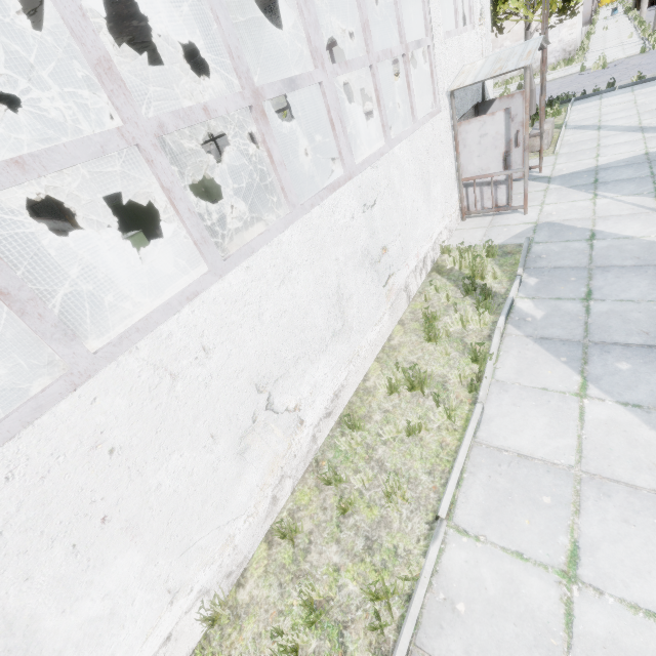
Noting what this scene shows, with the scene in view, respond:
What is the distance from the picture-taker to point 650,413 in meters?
3.49

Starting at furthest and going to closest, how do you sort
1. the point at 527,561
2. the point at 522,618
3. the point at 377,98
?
the point at 377,98 > the point at 527,561 > the point at 522,618

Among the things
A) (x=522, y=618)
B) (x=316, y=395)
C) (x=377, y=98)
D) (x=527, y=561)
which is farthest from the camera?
(x=377, y=98)

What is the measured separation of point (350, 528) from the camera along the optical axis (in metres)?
3.55

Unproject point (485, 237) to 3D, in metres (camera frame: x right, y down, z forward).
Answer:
(3.68, -2.12, 7.68)

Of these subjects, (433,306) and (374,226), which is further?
(433,306)

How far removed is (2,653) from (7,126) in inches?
759

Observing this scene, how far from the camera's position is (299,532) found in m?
3.66

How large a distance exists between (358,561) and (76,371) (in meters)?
3.05

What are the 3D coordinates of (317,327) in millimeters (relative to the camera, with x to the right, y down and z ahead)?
(-139, -7, 4234)

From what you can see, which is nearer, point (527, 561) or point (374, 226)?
point (527, 561)

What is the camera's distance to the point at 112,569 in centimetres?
248

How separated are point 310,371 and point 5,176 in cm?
316

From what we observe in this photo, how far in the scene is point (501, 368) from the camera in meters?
4.57

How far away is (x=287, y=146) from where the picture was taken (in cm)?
1518

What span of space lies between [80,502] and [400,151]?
6.20 metres

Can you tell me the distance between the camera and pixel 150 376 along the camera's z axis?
2.59 m

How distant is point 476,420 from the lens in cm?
393

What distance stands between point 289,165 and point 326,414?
12147mm

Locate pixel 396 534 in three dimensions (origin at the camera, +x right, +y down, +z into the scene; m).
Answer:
(0.70, 2.11, 3.36)

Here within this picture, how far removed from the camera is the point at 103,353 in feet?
7.68

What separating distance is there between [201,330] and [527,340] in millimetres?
4476

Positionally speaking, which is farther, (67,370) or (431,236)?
(431,236)
